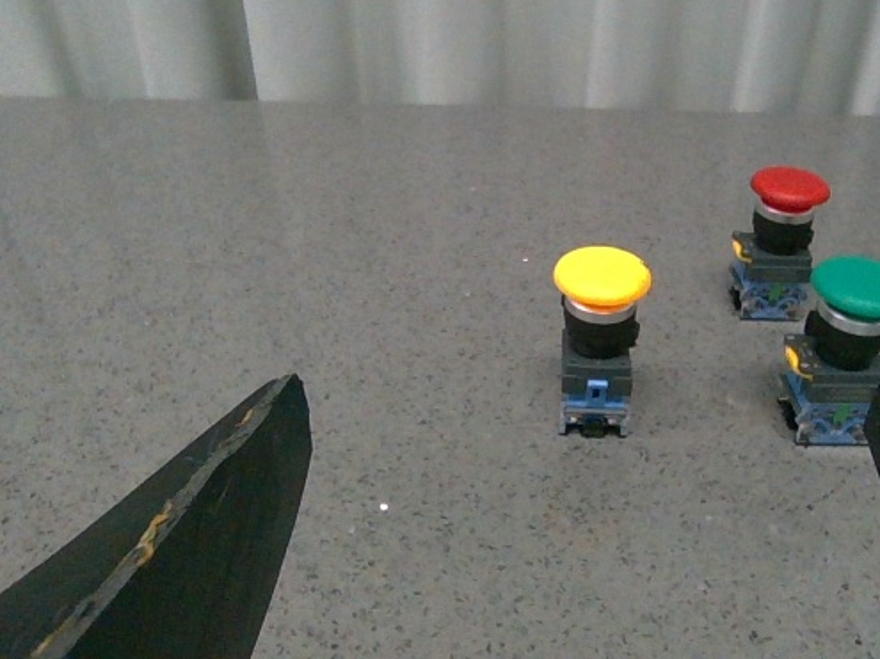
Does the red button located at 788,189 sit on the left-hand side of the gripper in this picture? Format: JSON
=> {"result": false}
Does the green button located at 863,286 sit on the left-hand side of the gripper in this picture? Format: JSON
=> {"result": false}
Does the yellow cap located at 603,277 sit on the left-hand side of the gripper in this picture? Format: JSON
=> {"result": false}
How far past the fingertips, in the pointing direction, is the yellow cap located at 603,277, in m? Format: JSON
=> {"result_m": 0.155}
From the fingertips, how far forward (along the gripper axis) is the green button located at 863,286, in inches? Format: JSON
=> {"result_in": 5.9}
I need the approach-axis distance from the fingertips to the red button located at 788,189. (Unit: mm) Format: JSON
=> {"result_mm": 235}
